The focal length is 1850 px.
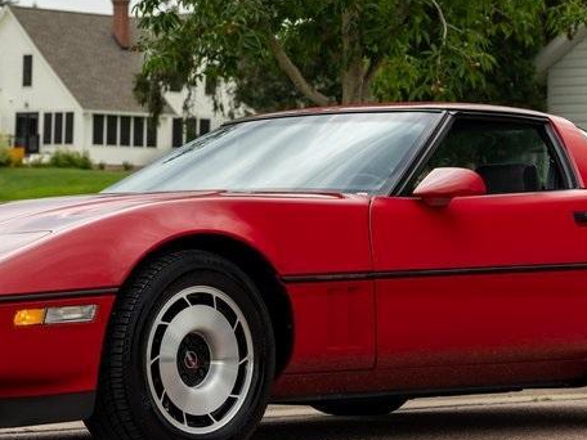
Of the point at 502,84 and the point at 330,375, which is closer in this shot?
the point at 330,375

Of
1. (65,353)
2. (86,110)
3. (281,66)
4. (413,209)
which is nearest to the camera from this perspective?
(65,353)

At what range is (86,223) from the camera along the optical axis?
652cm

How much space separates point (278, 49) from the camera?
14.4m

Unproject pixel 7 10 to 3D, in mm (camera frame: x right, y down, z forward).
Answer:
(-11844, -8645, 75756)

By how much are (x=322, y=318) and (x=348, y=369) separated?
0.86ft

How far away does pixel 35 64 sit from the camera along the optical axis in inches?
2941

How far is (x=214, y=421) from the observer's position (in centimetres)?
674

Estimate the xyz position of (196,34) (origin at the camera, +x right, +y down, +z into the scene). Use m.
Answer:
(-0.73, -1.39, 13.78)

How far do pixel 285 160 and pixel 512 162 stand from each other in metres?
1.07

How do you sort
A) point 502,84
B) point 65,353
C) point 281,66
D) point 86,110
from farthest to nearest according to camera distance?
point 86,110, point 502,84, point 281,66, point 65,353

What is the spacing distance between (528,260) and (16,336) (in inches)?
97.0

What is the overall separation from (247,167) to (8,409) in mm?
1804

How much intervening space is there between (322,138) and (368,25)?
6.19 m

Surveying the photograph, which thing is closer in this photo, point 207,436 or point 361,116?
point 207,436

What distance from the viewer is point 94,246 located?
6456 millimetres

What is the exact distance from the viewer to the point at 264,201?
22.9 feet

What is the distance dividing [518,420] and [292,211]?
7.39 feet

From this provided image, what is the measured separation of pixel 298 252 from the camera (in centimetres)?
701

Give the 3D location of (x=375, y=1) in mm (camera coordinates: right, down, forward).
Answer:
(610, -1627, 13751)

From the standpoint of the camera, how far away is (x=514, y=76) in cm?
2911

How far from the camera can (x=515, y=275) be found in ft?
25.3

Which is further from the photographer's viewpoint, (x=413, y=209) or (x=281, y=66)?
(x=281, y=66)
